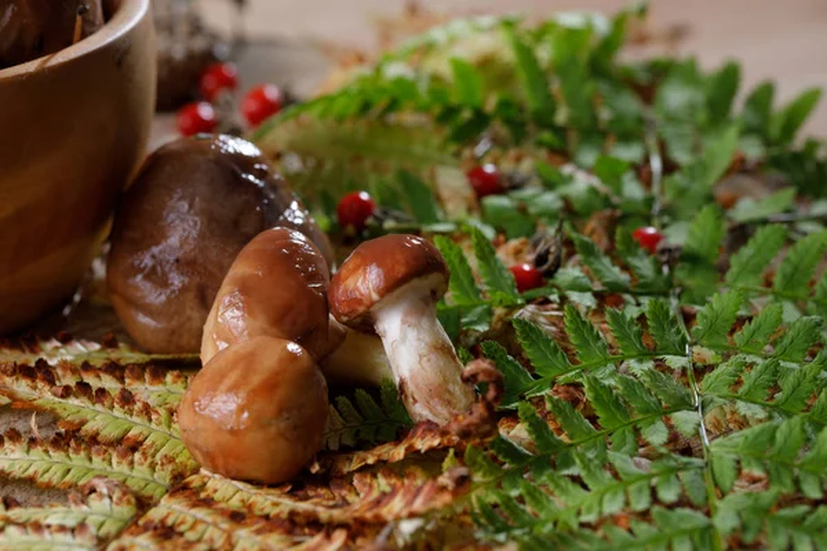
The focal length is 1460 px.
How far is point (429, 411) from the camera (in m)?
0.454
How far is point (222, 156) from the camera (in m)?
0.519
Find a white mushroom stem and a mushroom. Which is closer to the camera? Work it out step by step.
White mushroom stem: pixel (422, 353), depth ~ 45.9 cm
Mushroom: pixel (192, 234), depth ~ 50.5 cm
Compare the depths: 45.9 < 50.5
Closer to the camera: white mushroom stem
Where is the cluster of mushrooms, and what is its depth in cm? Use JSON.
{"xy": [270, 307], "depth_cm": 45.2}
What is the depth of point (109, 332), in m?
0.532
